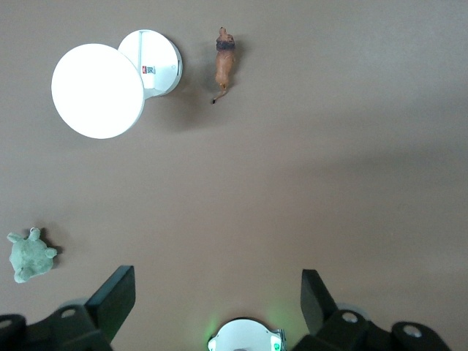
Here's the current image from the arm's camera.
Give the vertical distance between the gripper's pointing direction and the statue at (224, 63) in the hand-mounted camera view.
up 235 mm
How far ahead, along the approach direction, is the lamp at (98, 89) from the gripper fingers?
approximately 210 mm
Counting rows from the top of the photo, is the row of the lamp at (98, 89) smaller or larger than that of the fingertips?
smaller
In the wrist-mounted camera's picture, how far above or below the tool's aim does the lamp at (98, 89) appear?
up 158 mm
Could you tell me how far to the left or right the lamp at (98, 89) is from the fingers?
left 166 mm
